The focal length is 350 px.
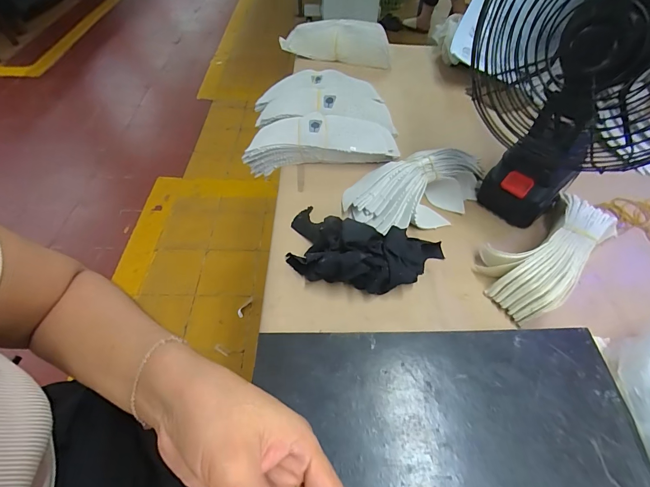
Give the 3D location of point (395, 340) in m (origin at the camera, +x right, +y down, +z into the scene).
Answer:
(0.064, 0.088, 0.313)

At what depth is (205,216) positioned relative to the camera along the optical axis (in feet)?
4.587

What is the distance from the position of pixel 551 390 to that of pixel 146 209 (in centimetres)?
147.1

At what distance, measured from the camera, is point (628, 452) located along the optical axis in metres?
0.260

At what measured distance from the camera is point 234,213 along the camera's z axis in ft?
4.577

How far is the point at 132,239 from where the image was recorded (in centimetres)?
136.6

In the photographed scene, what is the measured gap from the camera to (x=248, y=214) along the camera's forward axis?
4.554 feet

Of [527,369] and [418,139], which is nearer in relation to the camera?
[527,369]

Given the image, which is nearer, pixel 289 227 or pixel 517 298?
pixel 517 298

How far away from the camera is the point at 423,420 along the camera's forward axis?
0.271 m

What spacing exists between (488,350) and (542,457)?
0.083 m

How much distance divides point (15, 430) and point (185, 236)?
119.5 cm

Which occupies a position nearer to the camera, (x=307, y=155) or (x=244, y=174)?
(x=307, y=155)

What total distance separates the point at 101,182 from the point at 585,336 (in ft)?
5.775

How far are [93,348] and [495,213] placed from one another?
45.0 centimetres

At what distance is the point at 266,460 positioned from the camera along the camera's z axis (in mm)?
181

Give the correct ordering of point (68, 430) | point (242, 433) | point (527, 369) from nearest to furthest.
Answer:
point (242, 433)
point (527, 369)
point (68, 430)

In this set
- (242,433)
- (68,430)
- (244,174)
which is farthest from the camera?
(244,174)

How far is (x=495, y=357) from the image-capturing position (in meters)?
0.302

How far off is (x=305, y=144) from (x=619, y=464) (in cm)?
43.3

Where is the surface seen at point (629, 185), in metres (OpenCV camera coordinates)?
(0.437, -0.083, 0.496)

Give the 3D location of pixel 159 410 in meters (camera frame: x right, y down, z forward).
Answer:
(-0.096, 0.097, 0.201)

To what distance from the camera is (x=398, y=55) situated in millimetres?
712
